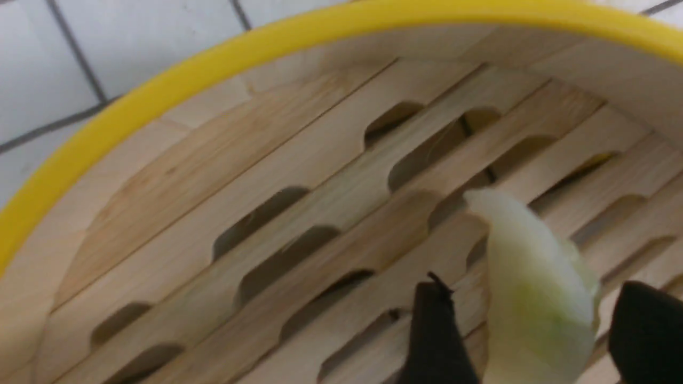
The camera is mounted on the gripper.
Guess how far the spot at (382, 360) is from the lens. Around 13.1 cm
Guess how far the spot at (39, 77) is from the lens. Around 14.3 cm
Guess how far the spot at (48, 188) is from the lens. Around 9.0 cm
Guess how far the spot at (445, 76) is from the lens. Around 12.8 cm
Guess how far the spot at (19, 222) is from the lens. Around 9.0 cm
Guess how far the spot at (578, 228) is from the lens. Around 13.5 cm
